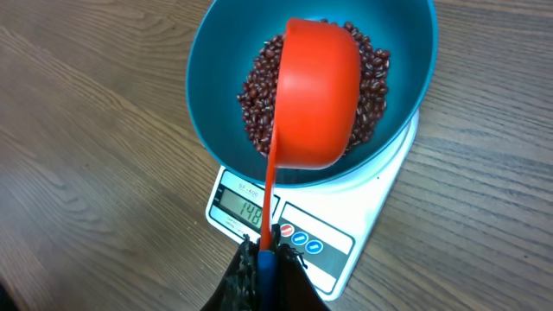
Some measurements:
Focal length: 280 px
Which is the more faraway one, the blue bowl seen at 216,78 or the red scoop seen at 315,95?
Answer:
the blue bowl
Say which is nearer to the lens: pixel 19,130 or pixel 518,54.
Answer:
pixel 518,54
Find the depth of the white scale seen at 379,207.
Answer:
roughly 22.1 cm
